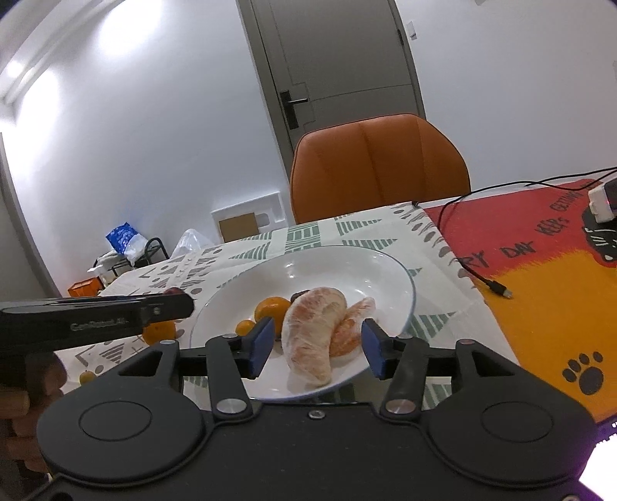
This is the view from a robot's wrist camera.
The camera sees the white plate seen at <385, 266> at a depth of 10.6 in.
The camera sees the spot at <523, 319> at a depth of 8.0 in.
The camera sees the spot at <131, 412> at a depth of 1.8 in.
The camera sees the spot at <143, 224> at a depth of 69.6 in.
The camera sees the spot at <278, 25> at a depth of 49.0 in.
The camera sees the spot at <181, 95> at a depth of 55.5 in.
